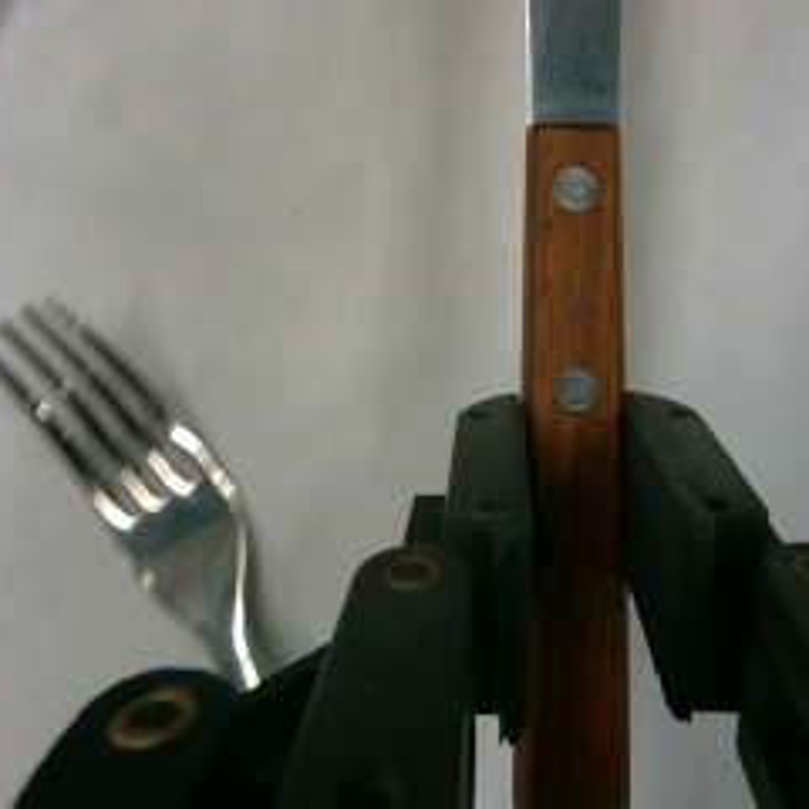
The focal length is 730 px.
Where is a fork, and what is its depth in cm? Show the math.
Pixel: (163, 493)
Edges: (27, 309), (248, 620)
Size in the image = sqrt((248 - 27)**2 + (620 - 309)**2) = 382 px
Real size ~ 7.7 cm
Distance from the camera = focal length * real size / size in the image = 730 * 7.7 / 382 = 14.7 cm
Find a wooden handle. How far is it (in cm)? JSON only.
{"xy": [574, 739], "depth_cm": 8.4}
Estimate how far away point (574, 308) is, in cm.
8.7
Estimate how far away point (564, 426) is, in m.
0.087
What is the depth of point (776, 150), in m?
0.149
